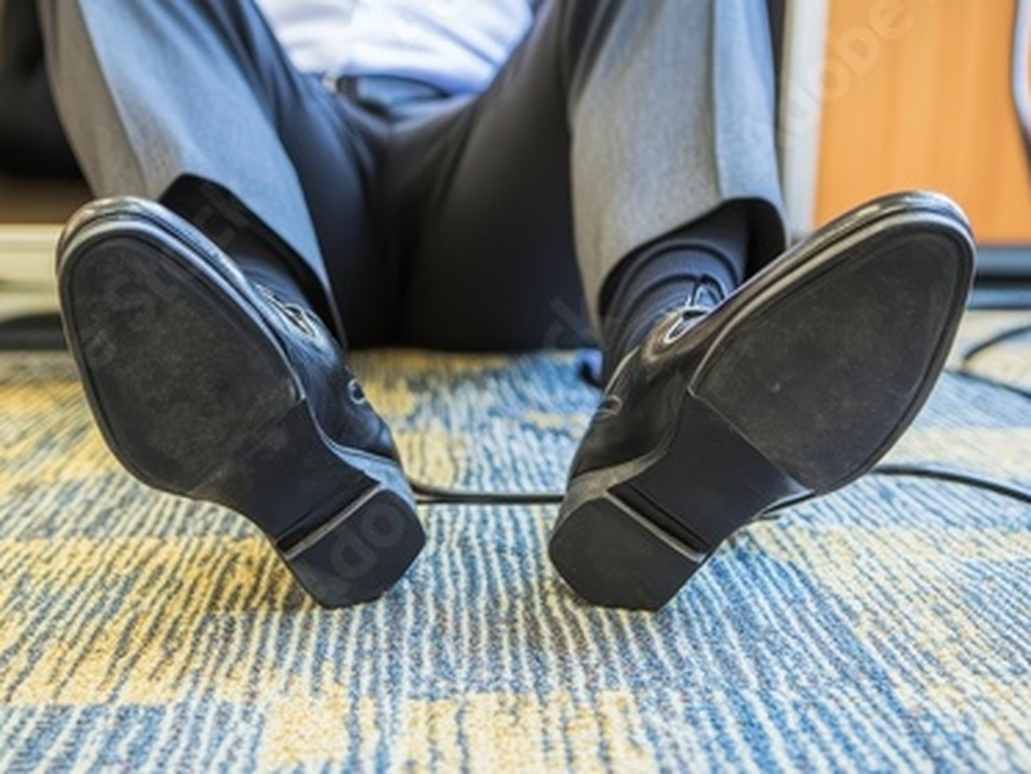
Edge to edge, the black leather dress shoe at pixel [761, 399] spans 11.8 centimetres.
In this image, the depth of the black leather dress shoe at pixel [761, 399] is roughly 87.0 centimetres.
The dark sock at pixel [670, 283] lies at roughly 108.0 centimetres from the camera.
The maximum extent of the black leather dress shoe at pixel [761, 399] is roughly 26.7 centimetres.
